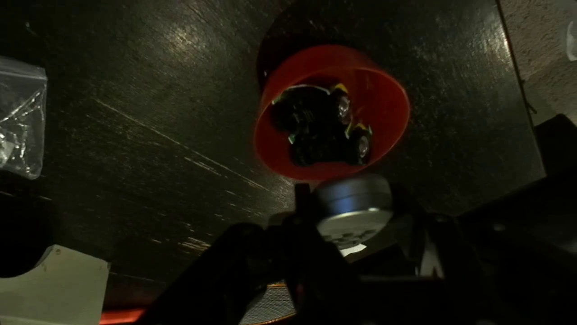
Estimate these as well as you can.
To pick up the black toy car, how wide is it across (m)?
Probably around 0.067 metres.

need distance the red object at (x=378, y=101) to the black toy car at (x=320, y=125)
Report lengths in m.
Estimated: 0.058 metres.

